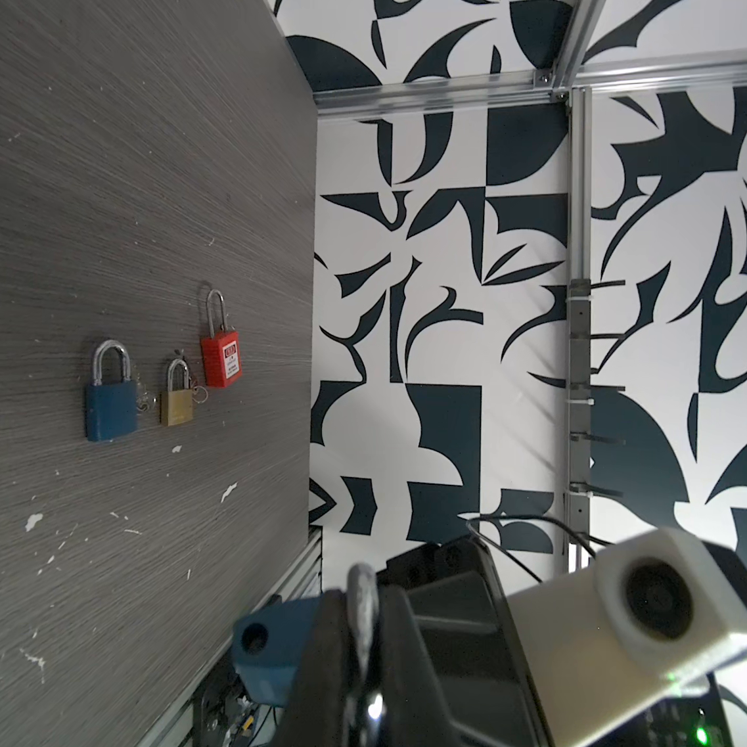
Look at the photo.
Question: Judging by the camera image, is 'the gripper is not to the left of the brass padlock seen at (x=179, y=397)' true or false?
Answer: True

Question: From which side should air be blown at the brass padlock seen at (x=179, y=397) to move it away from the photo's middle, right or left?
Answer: Right

